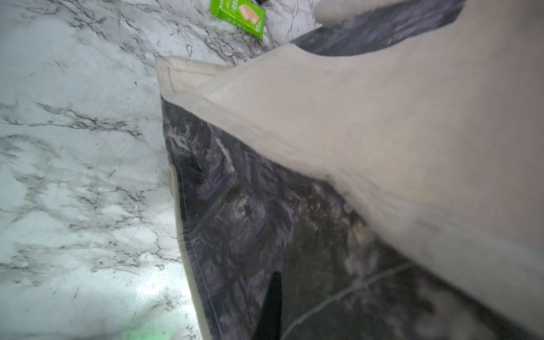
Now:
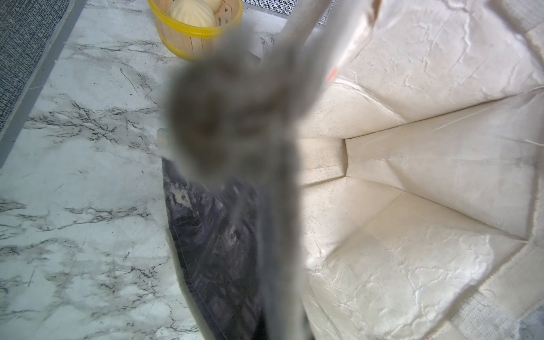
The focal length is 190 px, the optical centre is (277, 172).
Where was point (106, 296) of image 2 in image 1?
[87, 211]
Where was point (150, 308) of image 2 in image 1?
[135, 232]
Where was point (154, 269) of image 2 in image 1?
[142, 193]
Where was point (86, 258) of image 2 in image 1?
[64, 166]
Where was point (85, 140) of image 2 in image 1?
[64, 24]
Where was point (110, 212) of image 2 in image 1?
[94, 120]
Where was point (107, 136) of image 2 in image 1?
[93, 27]
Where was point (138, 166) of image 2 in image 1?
[131, 75]
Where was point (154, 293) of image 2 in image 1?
[140, 218]
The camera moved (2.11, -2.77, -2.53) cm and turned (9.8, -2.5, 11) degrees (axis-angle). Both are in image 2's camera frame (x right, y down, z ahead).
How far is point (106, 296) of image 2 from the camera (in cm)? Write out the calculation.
Same point in image 1: (87, 211)
Lens distortion: small, but non-square pixels can throw off triangulation
Estimated depth ~ 23.2 cm
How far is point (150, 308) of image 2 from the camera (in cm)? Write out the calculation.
Same point in image 1: (135, 232)
Lens distortion: small, but non-square pixels can throw off triangulation
Estimated depth ~ 23.9 cm
